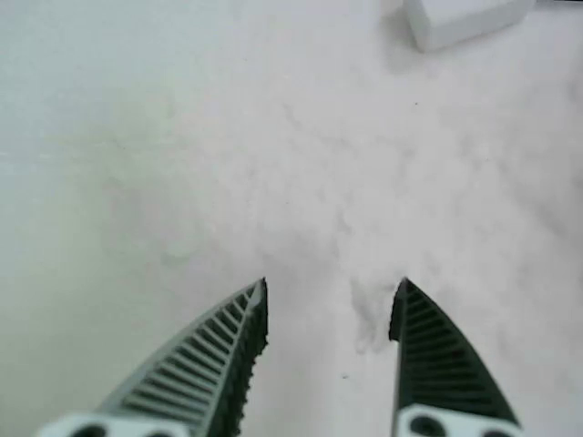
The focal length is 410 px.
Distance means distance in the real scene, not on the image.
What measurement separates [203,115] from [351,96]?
71 millimetres

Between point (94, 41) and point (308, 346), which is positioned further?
point (94, 41)

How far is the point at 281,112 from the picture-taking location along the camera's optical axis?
0.193 m

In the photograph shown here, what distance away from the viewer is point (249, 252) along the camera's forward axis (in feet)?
0.601

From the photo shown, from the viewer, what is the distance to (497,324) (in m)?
0.159

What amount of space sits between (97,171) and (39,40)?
90 mm

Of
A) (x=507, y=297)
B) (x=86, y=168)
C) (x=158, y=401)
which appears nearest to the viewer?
(x=158, y=401)

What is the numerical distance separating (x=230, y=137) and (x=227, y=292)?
0.238 feet

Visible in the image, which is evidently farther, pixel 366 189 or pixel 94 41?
pixel 94 41

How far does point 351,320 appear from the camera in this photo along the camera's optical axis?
0.170 metres

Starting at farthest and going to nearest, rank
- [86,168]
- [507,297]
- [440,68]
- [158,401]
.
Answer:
1. [86,168]
2. [440,68]
3. [507,297]
4. [158,401]

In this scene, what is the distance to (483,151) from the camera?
6.77 inches

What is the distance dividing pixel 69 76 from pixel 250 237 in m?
0.135

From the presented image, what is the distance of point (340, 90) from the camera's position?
18.9 centimetres

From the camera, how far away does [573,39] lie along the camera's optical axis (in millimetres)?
173

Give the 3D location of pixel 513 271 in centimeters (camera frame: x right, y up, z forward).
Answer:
(8.7, -2.1, 16.2)

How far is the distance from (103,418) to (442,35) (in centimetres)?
17.8

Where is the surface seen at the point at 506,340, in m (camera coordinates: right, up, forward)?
(0.082, -0.046, 0.158)

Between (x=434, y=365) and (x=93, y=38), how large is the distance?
0.229 m

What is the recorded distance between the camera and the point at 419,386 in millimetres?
87

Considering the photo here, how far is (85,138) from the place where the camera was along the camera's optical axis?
0.210 m

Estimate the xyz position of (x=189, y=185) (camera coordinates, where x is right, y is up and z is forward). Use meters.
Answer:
(-0.048, 0.016, 0.195)
